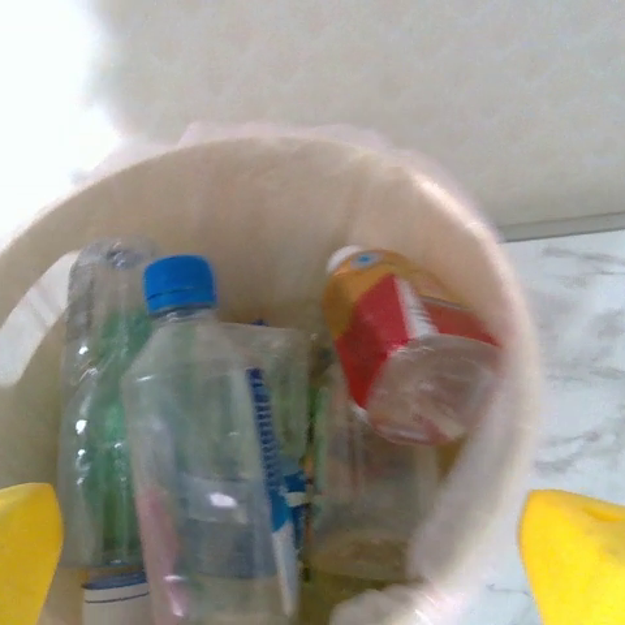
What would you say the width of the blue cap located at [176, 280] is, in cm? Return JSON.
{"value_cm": 2.9}

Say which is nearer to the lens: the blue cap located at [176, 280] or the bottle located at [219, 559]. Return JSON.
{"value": "bottle"}

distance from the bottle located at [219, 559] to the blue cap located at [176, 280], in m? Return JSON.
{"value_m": 0.110}

